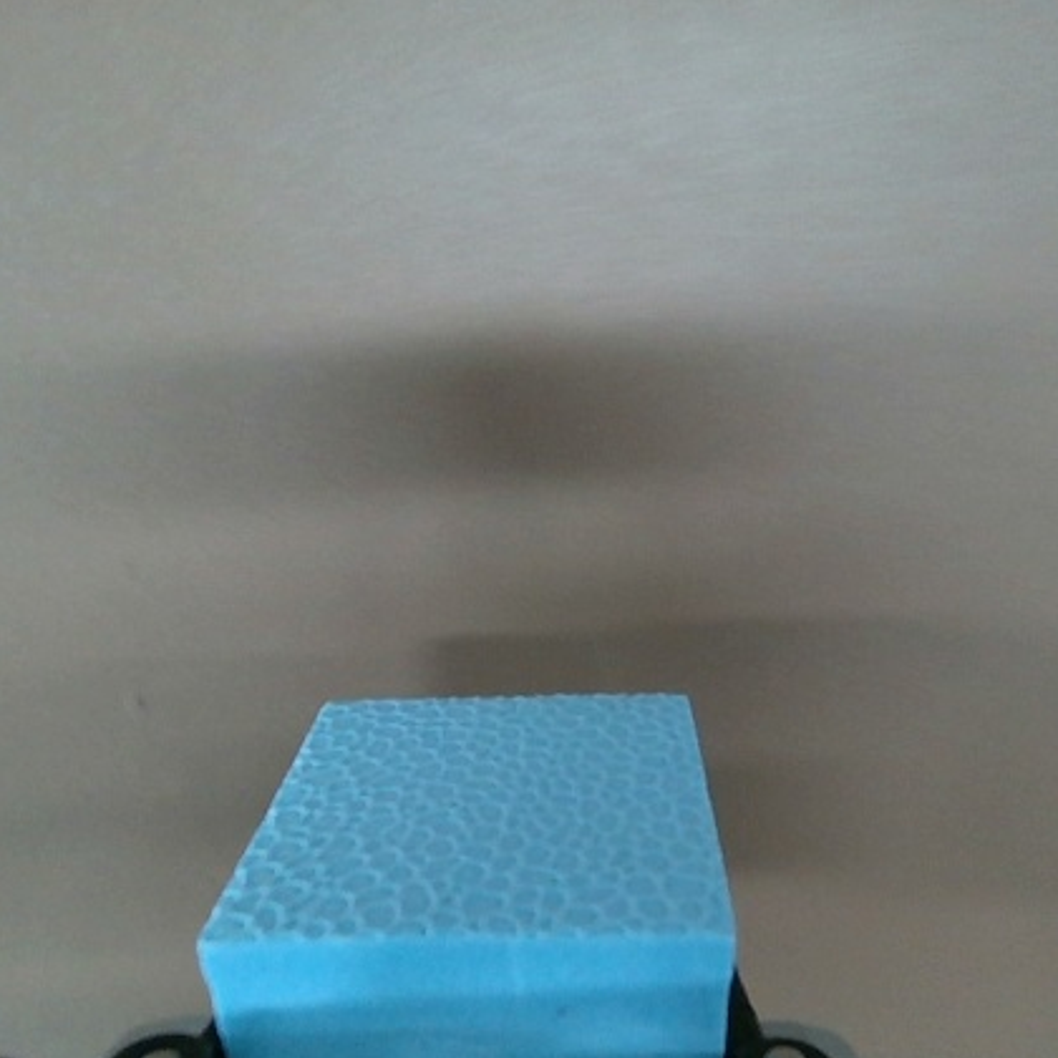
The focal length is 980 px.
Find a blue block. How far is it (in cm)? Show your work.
Pixel: (469, 938)
Edges: (200, 942), (734, 942)
Size in the image = 734 - 200 = 534 px
Physical size ~ 6.2 cm
Depth = focal length * physical size / size in the image = 980 * 6.2 / 534 = 11.4 cm
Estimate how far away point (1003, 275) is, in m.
0.182
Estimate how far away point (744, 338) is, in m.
0.187
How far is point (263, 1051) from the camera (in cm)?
11.6
